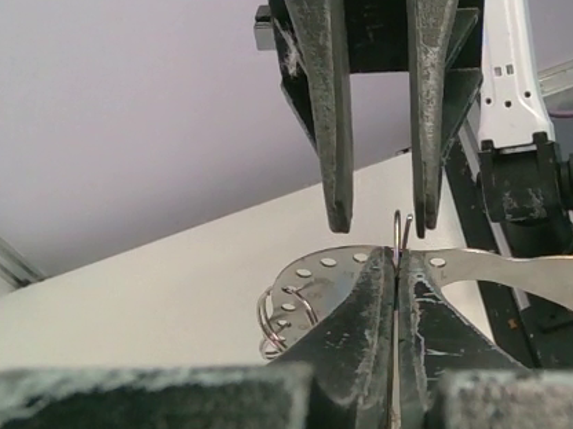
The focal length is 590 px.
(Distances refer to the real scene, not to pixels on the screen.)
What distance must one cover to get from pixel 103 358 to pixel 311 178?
1.226 ft

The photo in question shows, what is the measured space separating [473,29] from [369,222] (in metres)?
0.574

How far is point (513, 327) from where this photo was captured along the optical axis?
55.1cm

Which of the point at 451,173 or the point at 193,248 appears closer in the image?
the point at 451,173

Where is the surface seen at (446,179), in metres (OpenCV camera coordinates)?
(0.206, -0.045, 0.740)

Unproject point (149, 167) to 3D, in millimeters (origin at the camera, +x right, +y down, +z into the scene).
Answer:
(-194, -70, 916)

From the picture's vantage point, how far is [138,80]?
82.4 centimetres

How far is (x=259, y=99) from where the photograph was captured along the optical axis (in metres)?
0.836

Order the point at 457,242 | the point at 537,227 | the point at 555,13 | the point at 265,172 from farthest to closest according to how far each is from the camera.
the point at 265,172
the point at 555,13
the point at 457,242
the point at 537,227

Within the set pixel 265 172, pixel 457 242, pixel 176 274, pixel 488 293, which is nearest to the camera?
pixel 488 293

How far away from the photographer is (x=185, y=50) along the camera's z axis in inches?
31.25

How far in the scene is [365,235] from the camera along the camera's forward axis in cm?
73.2

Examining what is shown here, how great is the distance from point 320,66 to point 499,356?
0.291 feet

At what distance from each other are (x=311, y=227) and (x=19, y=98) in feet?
1.370

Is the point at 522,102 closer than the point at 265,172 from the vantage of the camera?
Yes

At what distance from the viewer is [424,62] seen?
139mm

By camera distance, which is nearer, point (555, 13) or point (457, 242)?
point (457, 242)

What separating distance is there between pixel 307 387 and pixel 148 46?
0.806m

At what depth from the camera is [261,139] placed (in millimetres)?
879

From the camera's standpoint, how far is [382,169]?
2.647 ft

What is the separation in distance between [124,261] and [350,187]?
817 mm

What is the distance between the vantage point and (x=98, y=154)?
35.56 inches

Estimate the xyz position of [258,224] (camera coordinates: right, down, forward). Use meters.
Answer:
(-0.035, 0.014, 0.843)
